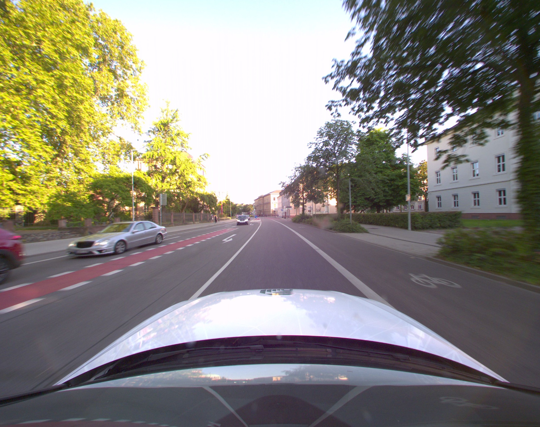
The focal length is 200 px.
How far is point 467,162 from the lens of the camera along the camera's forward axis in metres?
6.79

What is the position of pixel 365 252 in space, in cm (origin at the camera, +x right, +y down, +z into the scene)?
(354, 154, 781)

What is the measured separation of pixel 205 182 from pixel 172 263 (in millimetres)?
38889

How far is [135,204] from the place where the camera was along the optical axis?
22788 millimetres

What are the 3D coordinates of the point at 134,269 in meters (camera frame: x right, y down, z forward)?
(-4.20, 1.69, 6.08)

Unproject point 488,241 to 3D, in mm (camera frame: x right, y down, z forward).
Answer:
(5917, 801, 5580)

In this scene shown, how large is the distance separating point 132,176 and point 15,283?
1970 cm

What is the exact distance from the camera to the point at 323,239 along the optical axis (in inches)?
464

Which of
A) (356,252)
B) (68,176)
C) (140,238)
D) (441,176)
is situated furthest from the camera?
(441,176)

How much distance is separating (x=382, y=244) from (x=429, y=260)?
10.7ft

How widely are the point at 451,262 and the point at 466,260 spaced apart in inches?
12.4

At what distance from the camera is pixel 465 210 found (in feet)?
52.5

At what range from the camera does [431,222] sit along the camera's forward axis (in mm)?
15857

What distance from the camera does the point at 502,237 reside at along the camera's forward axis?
5634mm

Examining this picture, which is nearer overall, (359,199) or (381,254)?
(381,254)

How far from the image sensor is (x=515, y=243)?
526cm

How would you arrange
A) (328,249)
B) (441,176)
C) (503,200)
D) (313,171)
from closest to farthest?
(328,249) → (313,171) → (503,200) → (441,176)

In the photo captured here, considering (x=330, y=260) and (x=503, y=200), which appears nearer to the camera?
(x=330, y=260)

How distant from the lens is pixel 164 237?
12.1 m

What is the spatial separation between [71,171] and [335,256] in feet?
132

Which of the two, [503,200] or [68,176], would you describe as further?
[68,176]

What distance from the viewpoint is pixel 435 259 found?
6.30 metres

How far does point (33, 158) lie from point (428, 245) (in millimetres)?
35769
